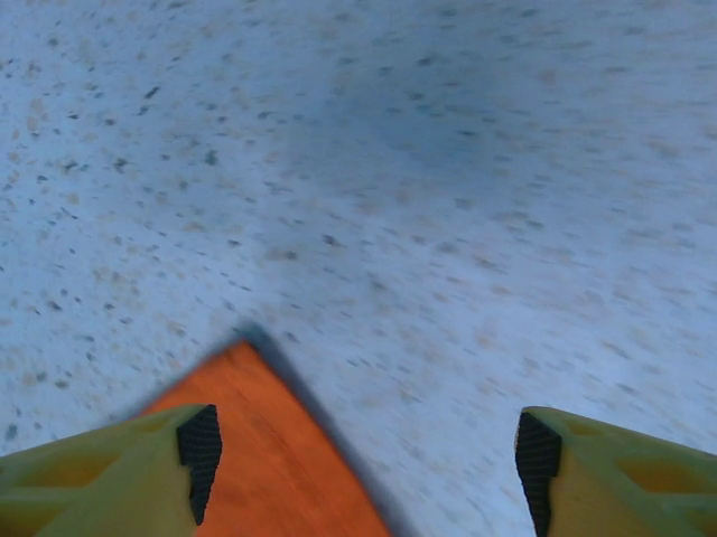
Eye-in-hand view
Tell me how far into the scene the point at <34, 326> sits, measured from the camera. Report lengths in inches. About 5.2 in.
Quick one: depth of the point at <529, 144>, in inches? About 5.6 in.
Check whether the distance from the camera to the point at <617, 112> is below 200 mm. Yes.
